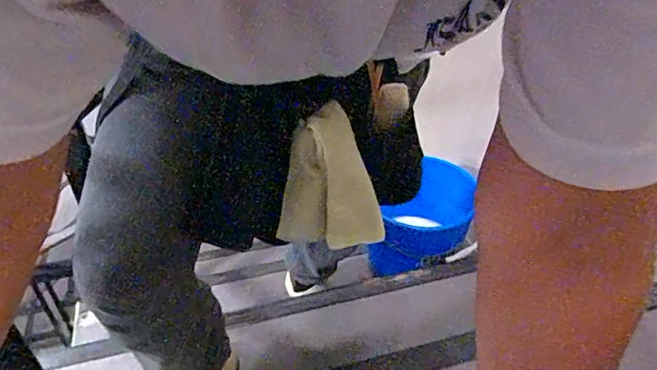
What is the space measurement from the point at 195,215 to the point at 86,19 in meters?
0.337

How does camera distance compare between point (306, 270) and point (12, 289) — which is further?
point (306, 270)

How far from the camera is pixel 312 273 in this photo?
3.302 ft

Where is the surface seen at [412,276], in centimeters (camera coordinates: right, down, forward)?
(16.1, 17.5, 93.6)

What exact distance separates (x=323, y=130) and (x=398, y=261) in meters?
0.523

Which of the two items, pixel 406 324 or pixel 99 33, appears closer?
pixel 99 33

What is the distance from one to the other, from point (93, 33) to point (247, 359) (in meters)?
0.711

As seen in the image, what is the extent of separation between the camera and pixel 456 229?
0.973 m

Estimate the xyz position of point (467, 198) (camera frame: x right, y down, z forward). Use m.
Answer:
(0.284, 0.028, 0.998)

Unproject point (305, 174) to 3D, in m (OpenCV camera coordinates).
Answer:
(-0.025, -0.011, 0.536)

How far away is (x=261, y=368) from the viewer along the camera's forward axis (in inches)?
32.23

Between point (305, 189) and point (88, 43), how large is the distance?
347 millimetres

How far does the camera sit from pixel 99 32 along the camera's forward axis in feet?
0.702

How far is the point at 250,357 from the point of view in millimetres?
827

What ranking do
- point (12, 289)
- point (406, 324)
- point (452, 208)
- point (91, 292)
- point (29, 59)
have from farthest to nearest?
1. point (452, 208)
2. point (406, 324)
3. point (91, 292)
4. point (12, 289)
5. point (29, 59)

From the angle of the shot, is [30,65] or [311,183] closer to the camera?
[30,65]

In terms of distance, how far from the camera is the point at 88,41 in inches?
8.41

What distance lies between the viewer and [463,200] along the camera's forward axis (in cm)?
100.1

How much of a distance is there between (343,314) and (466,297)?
0.726ft

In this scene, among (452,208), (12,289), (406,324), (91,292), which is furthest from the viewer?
(452,208)

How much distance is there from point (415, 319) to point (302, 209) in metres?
0.414

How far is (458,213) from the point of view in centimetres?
99.1

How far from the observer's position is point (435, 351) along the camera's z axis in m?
0.620
